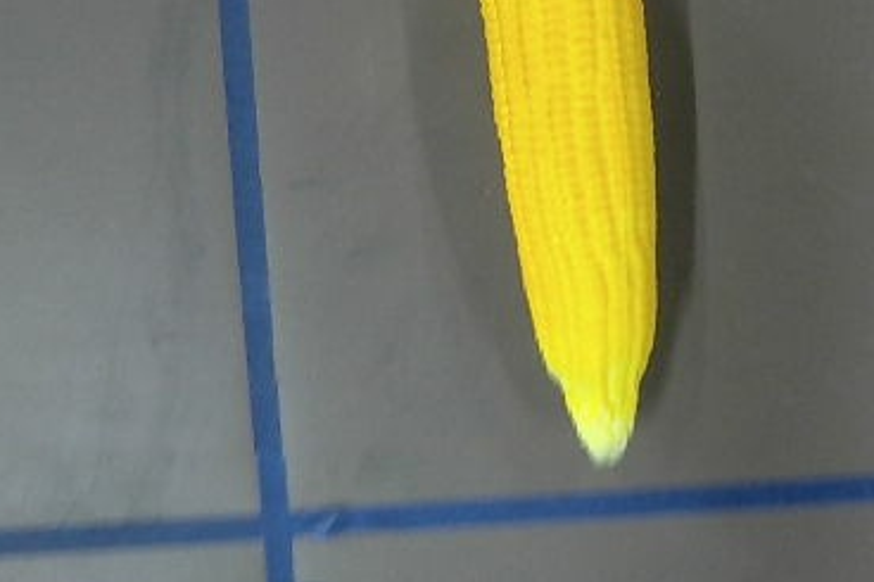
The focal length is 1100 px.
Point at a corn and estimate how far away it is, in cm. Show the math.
Pixel: (561, 5)
Edges: (506, 176), (653, 159)
Size in the image = √((653 − 506)² + (176 − 159)²) = 148 px
Real size ≈ 4.6 cm
Depth = focal length × real size ÷ size in the image = 1100 × 4.6 ÷ 148 = 34.2 cm
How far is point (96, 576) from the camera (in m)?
0.39
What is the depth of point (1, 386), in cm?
38.1
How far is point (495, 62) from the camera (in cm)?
34.5
